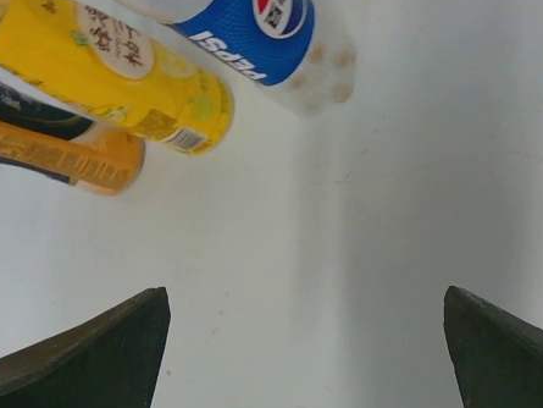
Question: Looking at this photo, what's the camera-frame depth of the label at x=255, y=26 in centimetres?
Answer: 23.6

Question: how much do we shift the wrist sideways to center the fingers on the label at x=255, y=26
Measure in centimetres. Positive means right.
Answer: -2.5

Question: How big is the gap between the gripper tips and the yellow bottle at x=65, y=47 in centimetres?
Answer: 20.9

